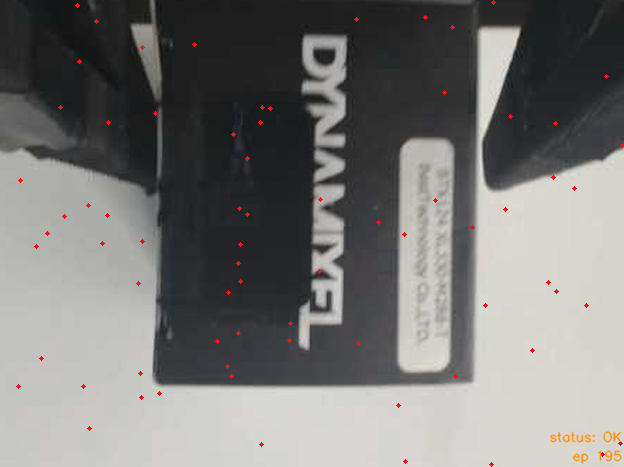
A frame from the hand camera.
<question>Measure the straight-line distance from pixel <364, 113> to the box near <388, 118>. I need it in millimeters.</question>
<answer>4 millimetres.</answer>
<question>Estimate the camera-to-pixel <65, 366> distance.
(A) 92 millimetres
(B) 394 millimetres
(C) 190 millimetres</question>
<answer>C</answer>
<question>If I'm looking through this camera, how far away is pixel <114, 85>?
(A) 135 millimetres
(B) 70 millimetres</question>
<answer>A</answer>
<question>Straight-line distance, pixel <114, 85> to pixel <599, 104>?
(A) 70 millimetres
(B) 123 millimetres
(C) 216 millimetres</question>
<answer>A</answer>
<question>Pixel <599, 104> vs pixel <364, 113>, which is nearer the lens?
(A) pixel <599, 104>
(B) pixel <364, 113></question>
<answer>A</answer>
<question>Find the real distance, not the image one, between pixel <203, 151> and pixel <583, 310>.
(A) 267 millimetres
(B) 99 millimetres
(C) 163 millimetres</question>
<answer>B</answer>
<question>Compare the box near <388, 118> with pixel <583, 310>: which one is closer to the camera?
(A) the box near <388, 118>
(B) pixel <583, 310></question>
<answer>A</answer>
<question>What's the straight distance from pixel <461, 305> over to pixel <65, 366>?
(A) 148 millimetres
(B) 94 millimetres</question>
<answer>B</answer>
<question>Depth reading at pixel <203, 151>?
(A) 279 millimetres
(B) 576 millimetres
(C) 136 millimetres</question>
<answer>C</answer>
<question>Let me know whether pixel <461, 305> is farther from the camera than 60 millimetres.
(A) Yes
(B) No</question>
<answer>A</answer>
